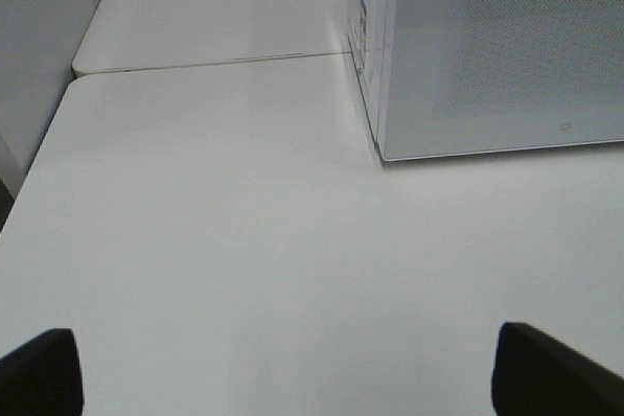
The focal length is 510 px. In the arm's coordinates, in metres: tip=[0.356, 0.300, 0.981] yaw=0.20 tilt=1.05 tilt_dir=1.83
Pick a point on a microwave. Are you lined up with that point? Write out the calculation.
Microwave: at (462, 77)
Where the gripper would land if lowered straight down: below the image
Offset right in the image ≈ 0.135 m
Offset up in the image ≈ 0.320 m
Image right, in the arm's axes = (cos(yaw), sin(yaw)) = (cos(0.20), sin(0.20)) = (0.980, 0.199)
Image up, in the arm's axes = (-sin(yaw), cos(yaw)) = (-0.199, 0.980)
Move = offset right × image right + offset up × image up = 0.135 × (0.980, 0.199) + 0.320 × (-0.199, 0.980) = (0.069, 0.340) m
Goal = tip + move = (0.356, 0.300) + (0.069, 0.340) = (0.425, 0.640) m
Distance to move = √(0.069² + 0.340²) = 0.347 m
Lined up (within 0.02 m)? 0.347 ≥ 0.02, so no
